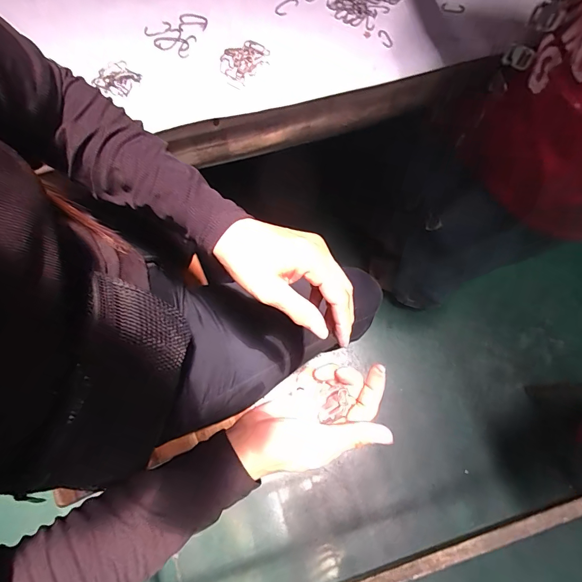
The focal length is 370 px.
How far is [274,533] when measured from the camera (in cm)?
105.5

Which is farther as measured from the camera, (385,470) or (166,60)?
(385,470)

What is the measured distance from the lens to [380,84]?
52.6 centimetres

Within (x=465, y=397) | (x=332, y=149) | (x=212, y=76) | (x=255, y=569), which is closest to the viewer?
(x=212, y=76)

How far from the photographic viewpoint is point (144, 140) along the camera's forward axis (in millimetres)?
310

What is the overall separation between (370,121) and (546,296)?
0.99m

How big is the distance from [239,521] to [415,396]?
641 mm

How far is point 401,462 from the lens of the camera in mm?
1124

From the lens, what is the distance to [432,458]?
1.13 metres

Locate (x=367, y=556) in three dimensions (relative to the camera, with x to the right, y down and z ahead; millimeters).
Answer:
(212, 736, 1038)

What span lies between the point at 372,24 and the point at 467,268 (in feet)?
1.68

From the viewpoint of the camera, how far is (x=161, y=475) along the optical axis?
29.6 centimetres

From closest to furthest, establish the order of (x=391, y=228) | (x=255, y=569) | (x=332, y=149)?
(x=332, y=149) < (x=391, y=228) < (x=255, y=569)

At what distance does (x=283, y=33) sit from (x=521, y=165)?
40.9 cm

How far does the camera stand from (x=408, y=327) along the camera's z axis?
3.977 feet

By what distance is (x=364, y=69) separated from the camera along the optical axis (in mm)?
522

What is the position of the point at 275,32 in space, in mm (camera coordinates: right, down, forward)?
(-21, -366, 529)

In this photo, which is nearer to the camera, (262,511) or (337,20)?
(337,20)

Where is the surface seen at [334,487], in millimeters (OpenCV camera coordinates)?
(127, 572, 1086)

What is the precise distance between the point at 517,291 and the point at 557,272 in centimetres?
14.9

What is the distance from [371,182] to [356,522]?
0.93m

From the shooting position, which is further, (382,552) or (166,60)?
(382,552)

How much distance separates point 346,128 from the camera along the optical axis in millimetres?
590
